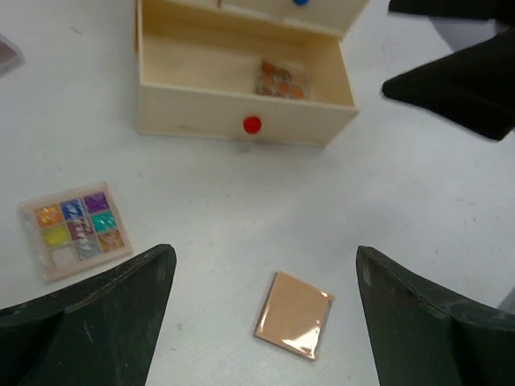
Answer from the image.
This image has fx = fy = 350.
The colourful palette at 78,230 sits 22.7 centimetres from the gripper's fingertips.
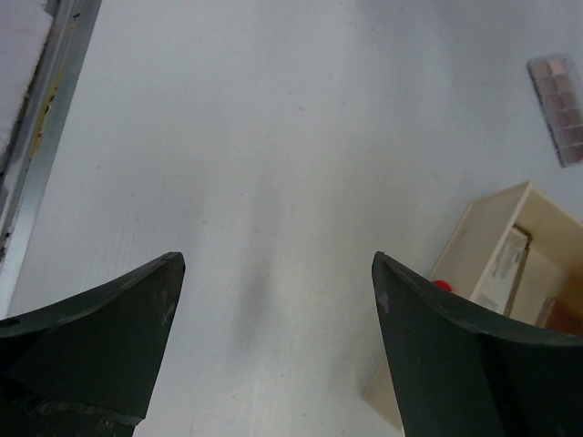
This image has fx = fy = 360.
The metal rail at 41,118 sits 28.3 centimetres from the gripper's fingertips.
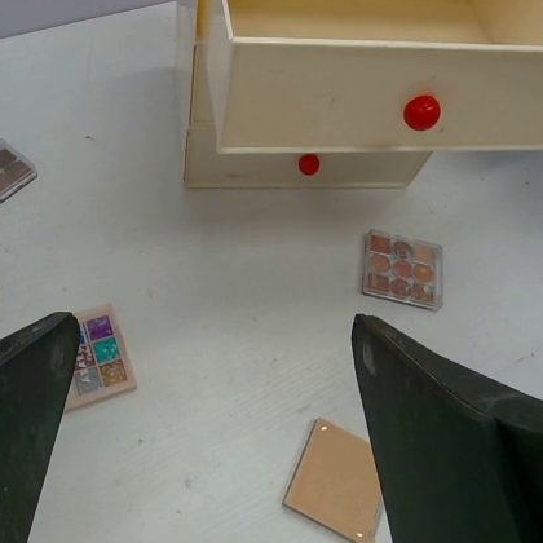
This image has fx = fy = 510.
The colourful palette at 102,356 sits 26.3 centimetres from the gripper's fingertips.
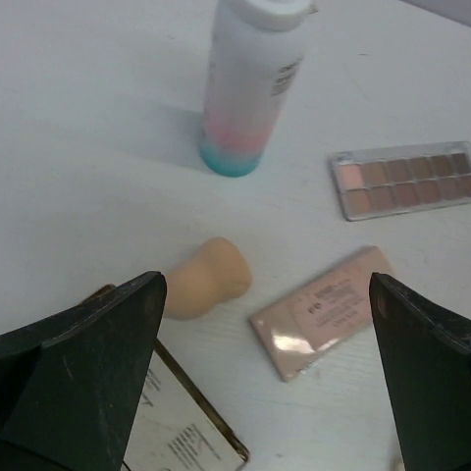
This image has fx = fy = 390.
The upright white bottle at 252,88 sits 9.5 centimetres from the gripper's fingertips.
